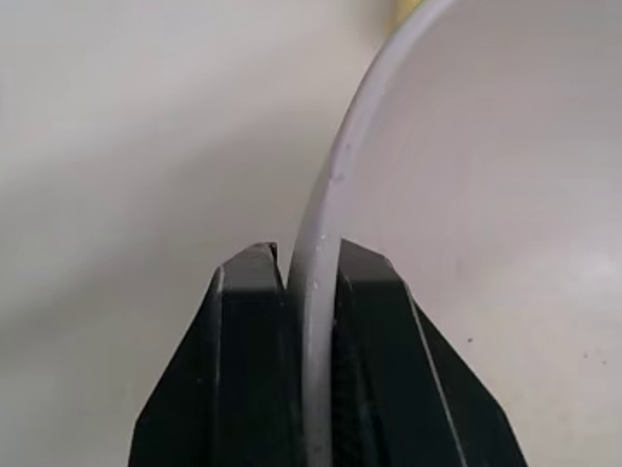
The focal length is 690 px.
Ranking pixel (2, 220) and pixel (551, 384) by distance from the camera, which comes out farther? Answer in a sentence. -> Between pixel (2, 220) and pixel (551, 384), the more distant from the lens is pixel (2, 220).
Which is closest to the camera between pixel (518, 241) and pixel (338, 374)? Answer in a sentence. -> When pixel (518, 241) and pixel (338, 374) are compared by distance to the camera, the closer is pixel (338, 374).
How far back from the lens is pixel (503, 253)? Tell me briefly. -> The range from the camera to pixel (503, 253) is 14.4 cm.
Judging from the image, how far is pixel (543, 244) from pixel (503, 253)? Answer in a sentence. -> The direct distance between pixel (543, 244) and pixel (503, 253) works out to 1.0 cm.
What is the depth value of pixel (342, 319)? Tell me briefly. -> The photo places pixel (342, 319) at a depth of 7.4 cm.
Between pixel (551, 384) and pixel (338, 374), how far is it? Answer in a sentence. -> Taking depth into account, pixel (338, 374) and pixel (551, 384) are 8.9 cm apart.
